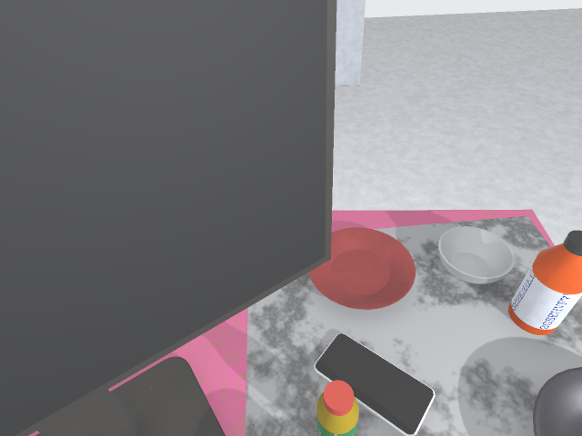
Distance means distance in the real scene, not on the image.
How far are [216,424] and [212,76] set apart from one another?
397 millimetres

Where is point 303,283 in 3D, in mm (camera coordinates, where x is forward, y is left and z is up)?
(609, -20, -106)

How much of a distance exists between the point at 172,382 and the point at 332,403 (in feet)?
0.76

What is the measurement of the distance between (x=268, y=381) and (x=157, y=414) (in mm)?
140

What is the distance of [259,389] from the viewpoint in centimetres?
48.9

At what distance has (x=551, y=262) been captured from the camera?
0.46m

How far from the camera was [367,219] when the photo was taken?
0.71 meters

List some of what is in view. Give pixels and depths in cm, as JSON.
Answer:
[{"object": "bottle", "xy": [337, 411], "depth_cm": 36.6}, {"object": "bowl", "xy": [475, 254], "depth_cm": 62.8}, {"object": "phone", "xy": [376, 383], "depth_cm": 47.8}, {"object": "plate", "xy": [365, 270], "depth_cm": 61.7}]

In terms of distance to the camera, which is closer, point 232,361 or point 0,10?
point 0,10

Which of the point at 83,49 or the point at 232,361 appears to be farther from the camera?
the point at 232,361

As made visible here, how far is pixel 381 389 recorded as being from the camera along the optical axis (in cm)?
47.2

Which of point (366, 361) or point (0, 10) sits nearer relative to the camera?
point (0, 10)

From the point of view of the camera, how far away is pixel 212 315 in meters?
0.38

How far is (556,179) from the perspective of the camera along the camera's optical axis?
81.29 inches

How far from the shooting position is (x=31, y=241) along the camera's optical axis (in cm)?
23.4

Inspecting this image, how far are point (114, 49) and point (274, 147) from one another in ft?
0.44

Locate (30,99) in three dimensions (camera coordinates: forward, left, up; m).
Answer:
(0.194, 0.133, 0.061)

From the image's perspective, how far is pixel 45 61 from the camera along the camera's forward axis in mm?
189
